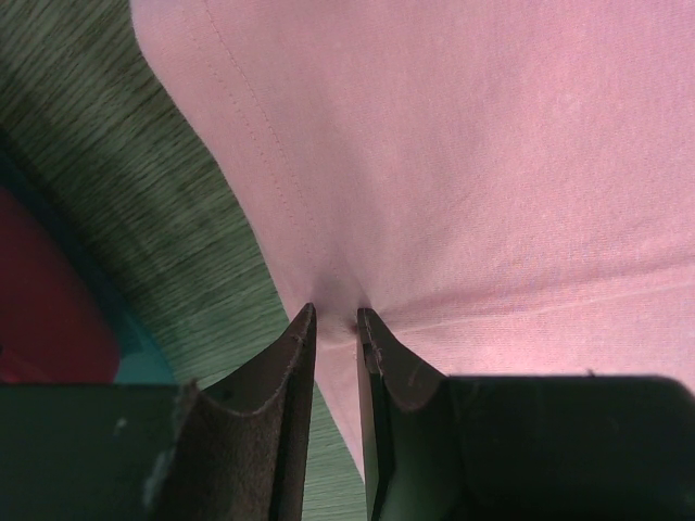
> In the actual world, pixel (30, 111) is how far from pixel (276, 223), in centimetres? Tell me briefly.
10 cm
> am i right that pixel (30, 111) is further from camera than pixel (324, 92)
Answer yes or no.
Yes.
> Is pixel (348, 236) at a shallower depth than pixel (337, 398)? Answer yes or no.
Yes.
